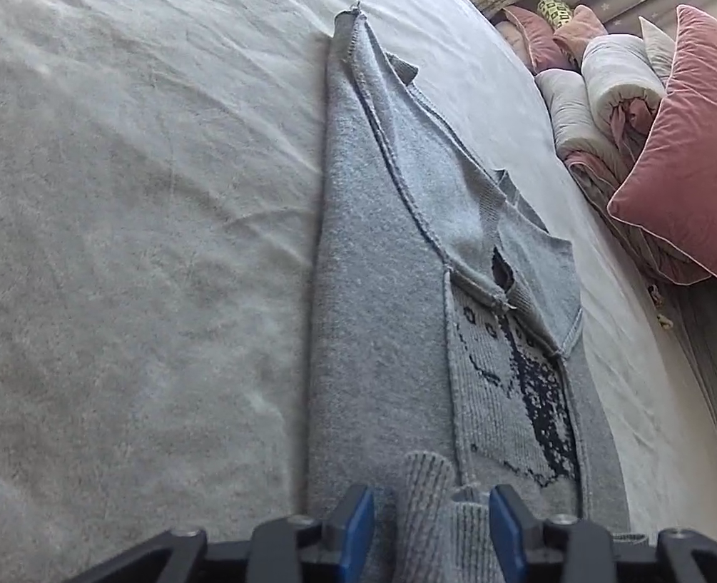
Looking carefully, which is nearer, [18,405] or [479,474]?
[18,405]

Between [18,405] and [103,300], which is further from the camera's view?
[103,300]

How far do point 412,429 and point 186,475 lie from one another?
9.8 cm

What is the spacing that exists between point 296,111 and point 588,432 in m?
0.285

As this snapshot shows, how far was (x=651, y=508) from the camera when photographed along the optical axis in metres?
0.413

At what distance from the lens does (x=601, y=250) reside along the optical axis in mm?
790

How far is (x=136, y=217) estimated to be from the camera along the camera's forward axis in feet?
0.535

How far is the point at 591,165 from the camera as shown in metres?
0.982

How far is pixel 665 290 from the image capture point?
112.7 centimetres

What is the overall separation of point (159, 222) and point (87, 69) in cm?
7.4

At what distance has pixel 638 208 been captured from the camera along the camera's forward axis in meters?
0.870

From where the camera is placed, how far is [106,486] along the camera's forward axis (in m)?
0.113

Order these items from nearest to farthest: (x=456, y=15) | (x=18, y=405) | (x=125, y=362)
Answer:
1. (x=18, y=405)
2. (x=125, y=362)
3. (x=456, y=15)

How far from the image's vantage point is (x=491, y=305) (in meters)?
0.320

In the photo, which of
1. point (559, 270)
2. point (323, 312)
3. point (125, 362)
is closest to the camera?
point (125, 362)

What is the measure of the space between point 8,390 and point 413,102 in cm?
35.5

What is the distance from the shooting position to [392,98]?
37.3 centimetres

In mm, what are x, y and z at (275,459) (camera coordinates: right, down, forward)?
(-26, 50, 156)

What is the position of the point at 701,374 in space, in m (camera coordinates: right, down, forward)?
(0.750, 0.164, 0.988)

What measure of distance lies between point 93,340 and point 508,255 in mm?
338

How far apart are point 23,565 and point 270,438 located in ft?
0.285

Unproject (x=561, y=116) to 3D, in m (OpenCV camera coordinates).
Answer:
(0.443, -0.410, 1.105)
